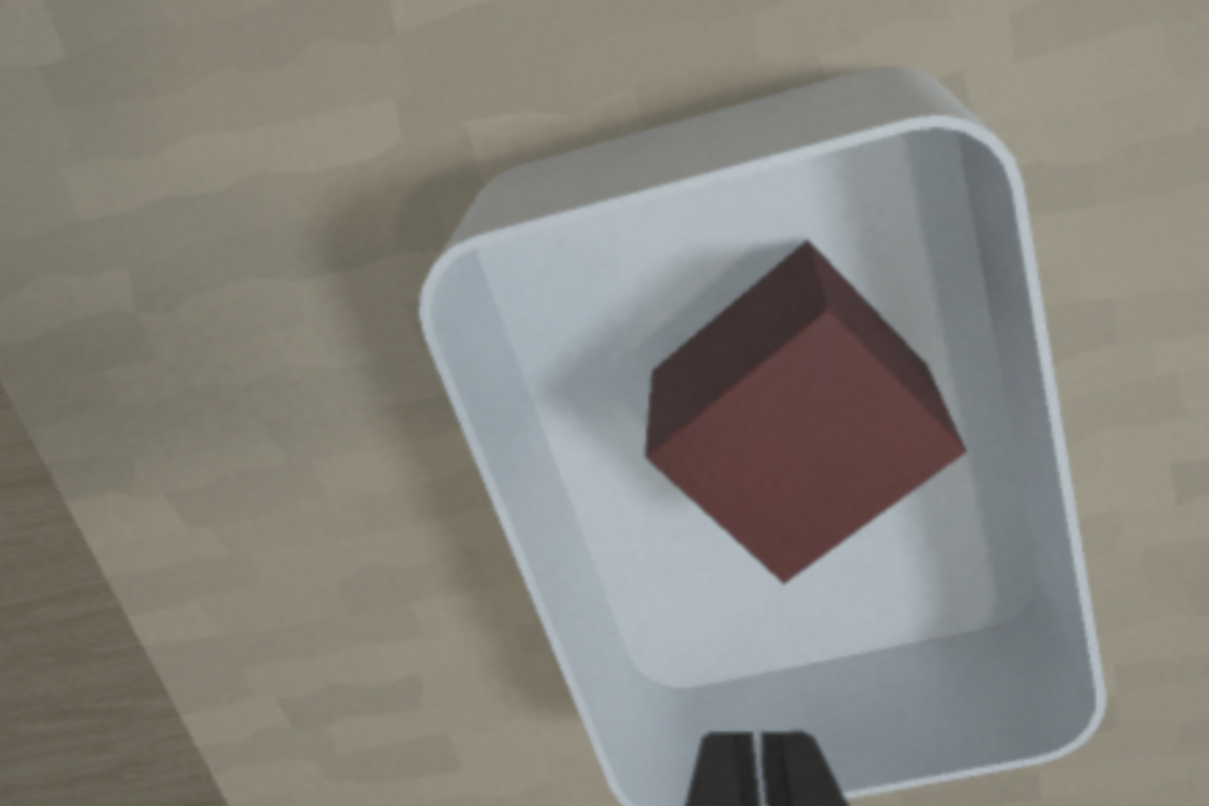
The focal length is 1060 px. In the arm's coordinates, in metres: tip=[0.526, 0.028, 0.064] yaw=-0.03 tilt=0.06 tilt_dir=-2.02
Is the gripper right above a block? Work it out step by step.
Block: at (799, 415)
Where the gripper would land: (725, 298)
Error right in the picture ≈ 0.015 m
Error up in the picture ≈ -0.009 m
Picture right, in the arm's axes = (cos(yaw), sin(yaw)) = (cos(-0.03), sin(-0.03)) = (1.000, -0.030)
Picture up, in the arm's axes = (-sin(yaw), cos(yaw)) = (0.030, 1.000)
Move = error right × picture right + error up × picture up = 0.015 × (1.000, -0.030) + (-0.009) × (0.030, 1.000) = (0.015, -0.009) m
New position = tip + move = (0.526, 0.028) + (0.015, -0.009) = (0.541, 0.019) m
Distance to move = √(0.015² + (-0.009)²) = 0.017 m
Lined up (within 0.02 m)? 0.017 < 0.02, so yes
